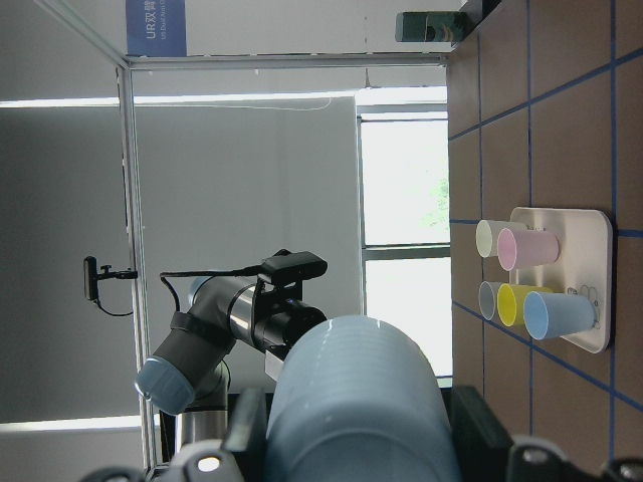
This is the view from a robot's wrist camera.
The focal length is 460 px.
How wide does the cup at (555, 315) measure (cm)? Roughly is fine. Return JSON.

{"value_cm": 7}

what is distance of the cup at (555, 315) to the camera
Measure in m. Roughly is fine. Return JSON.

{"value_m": 0.70}

